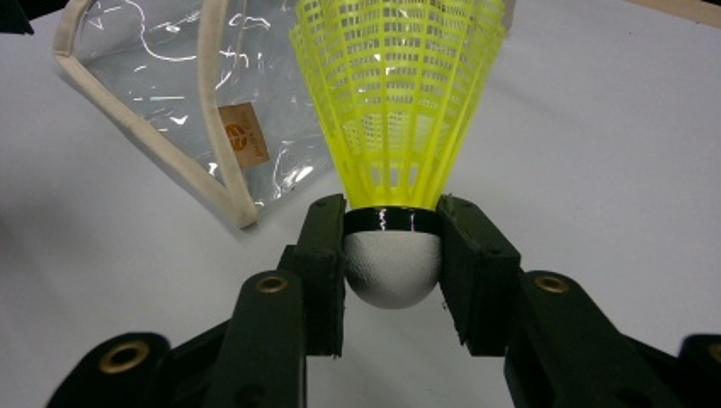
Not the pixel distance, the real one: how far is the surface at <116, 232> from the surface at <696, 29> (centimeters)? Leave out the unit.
42.3
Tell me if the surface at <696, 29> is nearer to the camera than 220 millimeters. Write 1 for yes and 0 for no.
0
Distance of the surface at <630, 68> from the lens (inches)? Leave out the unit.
10.2
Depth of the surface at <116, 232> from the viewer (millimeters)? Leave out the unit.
183
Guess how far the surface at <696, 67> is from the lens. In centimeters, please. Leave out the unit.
25.8
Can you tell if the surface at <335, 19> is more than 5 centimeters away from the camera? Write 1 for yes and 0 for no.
1
